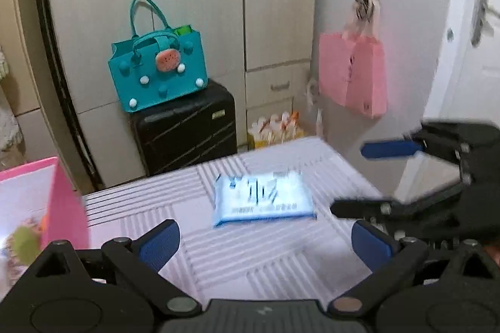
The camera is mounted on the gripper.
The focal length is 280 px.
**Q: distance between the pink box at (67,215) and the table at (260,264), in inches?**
9.0

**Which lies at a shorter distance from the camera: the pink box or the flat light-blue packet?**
pink box

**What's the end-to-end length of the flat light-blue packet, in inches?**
5.2

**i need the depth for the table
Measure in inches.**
11.8

